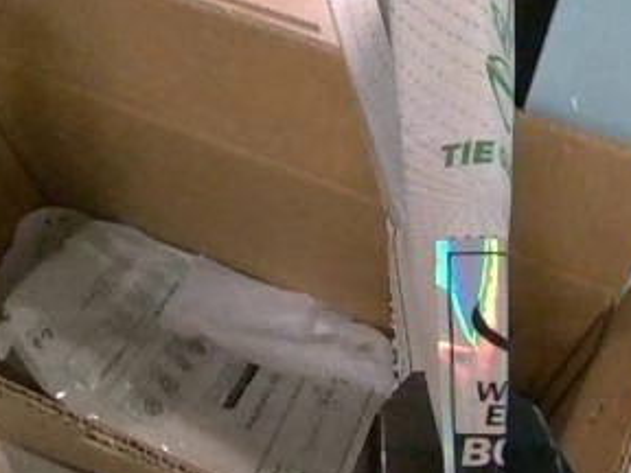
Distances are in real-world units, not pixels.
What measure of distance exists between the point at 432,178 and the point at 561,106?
37.6cm

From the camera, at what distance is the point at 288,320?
25.82 inches

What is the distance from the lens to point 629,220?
431 mm

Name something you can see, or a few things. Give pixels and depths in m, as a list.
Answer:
- box [112, 119]: 0.559 m
- packet [430, 55]: 0.065 m

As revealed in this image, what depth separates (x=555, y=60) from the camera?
0.40 meters

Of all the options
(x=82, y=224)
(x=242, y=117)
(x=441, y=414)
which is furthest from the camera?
(x=82, y=224)

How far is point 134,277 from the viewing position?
0.67m

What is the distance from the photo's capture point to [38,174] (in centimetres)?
69.0

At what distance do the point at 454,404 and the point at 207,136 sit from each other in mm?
474

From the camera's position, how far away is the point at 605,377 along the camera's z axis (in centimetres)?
42.1

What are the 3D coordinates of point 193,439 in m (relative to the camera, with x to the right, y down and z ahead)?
(-0.079, 0.133, 0.585)

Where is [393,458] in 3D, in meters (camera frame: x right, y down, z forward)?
(0.007, 0.019, 0.077)

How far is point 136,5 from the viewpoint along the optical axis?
46.6 centimetres

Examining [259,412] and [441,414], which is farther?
[259,412]

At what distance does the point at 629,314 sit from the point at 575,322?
0.257ft

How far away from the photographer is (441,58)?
0.211ft

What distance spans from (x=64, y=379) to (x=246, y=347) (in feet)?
0.44
